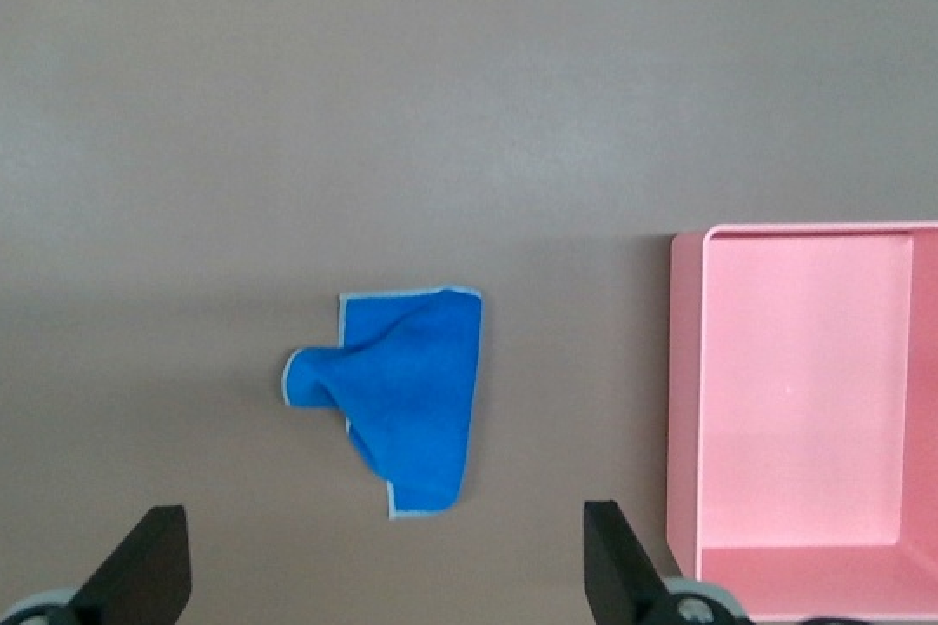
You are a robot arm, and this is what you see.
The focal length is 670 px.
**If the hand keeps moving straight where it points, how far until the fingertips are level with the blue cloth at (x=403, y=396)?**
~418 mm.

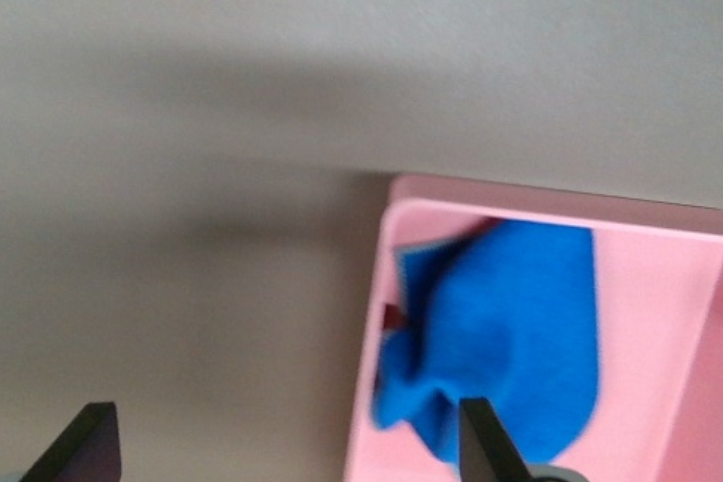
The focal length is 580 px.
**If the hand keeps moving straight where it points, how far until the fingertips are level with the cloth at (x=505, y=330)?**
~195 mm.

